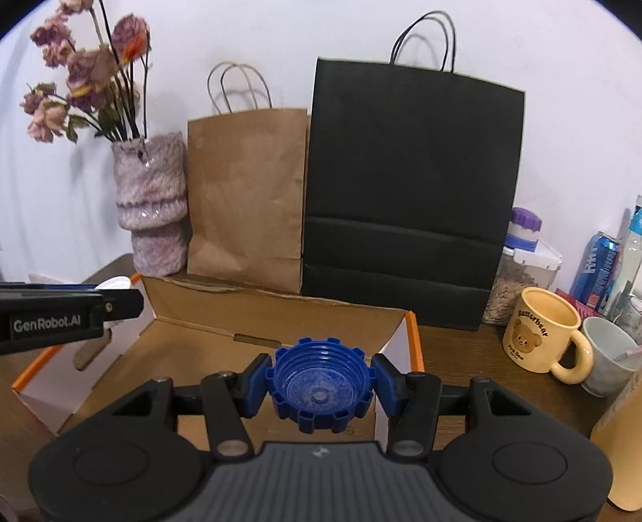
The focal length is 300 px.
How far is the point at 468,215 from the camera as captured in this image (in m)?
0.31

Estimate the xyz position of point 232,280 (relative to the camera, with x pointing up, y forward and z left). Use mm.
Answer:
(15, 454, 141)

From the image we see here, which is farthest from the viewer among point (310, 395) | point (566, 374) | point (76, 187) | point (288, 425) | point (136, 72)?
point (76, 187)

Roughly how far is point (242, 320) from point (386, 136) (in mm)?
265

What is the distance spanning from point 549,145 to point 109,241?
3.030 feet

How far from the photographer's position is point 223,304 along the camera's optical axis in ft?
1.07

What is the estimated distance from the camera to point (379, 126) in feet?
0.96

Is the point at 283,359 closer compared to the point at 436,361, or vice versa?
the point at 283,359

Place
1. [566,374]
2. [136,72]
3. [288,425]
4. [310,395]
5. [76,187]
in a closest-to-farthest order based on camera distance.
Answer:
[310,395] < [288,425] < [566,374] < [136,72] < [76,187]

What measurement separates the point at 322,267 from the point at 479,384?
311mm

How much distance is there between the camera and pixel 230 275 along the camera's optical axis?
45.1 cm

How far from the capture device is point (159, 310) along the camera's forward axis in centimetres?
35.0

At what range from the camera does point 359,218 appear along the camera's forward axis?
346 millimetres

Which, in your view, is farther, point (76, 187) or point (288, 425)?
point (76, 187)

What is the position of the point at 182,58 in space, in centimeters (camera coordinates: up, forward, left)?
(40.8, 36.2, 24.6)

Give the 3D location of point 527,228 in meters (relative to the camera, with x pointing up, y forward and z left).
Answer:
(0.079, 0.312, -0.263)

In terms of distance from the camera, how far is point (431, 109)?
270 millimetres

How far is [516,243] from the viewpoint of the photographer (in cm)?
32.3

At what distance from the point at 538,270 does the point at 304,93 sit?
0.42m

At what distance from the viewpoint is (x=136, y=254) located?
44.2cm

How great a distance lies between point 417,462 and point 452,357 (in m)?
0.31

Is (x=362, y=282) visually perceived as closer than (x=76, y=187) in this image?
Yes

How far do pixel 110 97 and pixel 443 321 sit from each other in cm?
56.4
